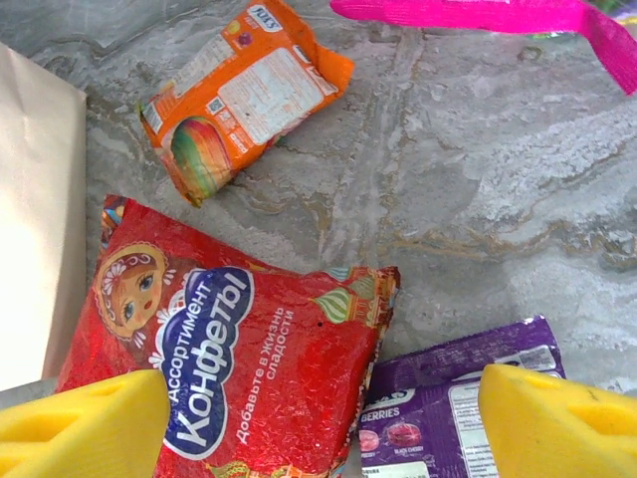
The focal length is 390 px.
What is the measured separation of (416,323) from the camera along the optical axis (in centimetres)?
25.1

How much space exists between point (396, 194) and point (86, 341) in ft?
0.814

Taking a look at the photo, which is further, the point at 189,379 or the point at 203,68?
the point at 203,68

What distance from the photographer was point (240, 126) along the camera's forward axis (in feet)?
0.939

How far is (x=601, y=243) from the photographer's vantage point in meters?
0.226

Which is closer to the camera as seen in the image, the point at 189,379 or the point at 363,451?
the point at 363,451

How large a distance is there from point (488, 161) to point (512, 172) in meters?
0.016

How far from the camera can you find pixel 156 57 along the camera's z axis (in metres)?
0.374

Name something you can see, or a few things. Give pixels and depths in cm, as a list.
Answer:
- orange-white packet (239, 95): 29.1 cm
- purple packet (468, 407): 20.5 cm
- large red cookie bag (229, 368): 23.1 cm

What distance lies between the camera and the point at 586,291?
0.735 ft

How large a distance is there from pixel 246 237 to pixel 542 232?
206 millimetres

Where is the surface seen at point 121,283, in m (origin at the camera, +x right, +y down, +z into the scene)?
(-0.139, 0.031, 0.272)

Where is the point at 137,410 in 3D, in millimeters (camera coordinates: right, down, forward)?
(-38, 36, 80)

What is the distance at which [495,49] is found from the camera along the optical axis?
26.8 cm

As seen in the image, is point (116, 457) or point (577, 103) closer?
point (116, 457)

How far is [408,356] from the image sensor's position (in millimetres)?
235

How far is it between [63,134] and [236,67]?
17.0cm

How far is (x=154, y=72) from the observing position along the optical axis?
372 millimetres
